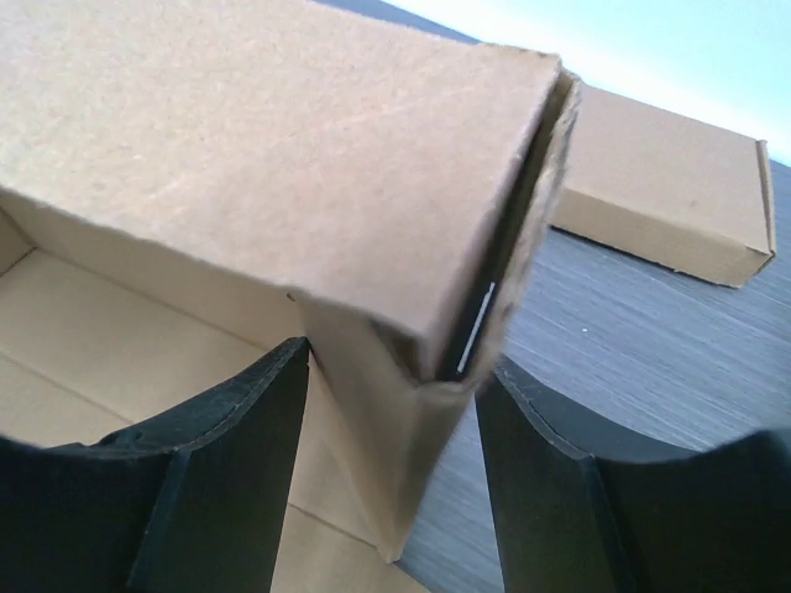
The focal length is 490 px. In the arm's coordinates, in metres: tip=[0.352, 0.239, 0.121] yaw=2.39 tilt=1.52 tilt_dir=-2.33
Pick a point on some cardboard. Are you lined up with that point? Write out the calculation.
Cardboard: pixel (669, 188)
Spot straight below the gripper: (367, 464)
Error right in the image ~ 0.193 m
Error up in the image ~ 0.176 m
Image right, in the arm's axes = (cos(yaw), sin(yaw)) = (cos(2.39), sin(2.39)) = (-0.731, 0.683)
Image up, in the arm's axes = (-sin(yaw), cos(yaw)) = (-0.683, -0.731)
Move = error right * image right + error up * image up = 0.193 * (-0.731, 0.683) + 0.176 * (-0.683, -0.731) = (-0.261, 0.003) m
Goal = tip + move = (0.352, 0.239) + (-0.261, 0.003) = (0.091, 0.242) m
Length of the move = sqrt((-0.261)**2 + 0.003**2) = 0.261 m
Lined up (within 0.02 m)? 0.261 >= 0.02, so no
